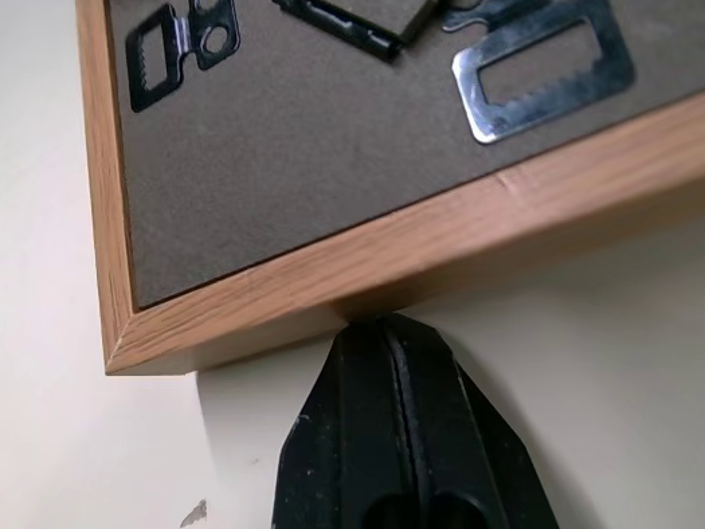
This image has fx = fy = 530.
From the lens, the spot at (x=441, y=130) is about 74 mm away.
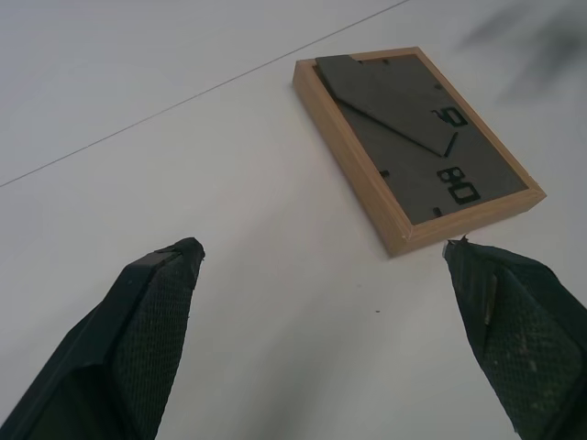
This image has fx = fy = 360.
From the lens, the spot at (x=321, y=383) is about 179 mm away.
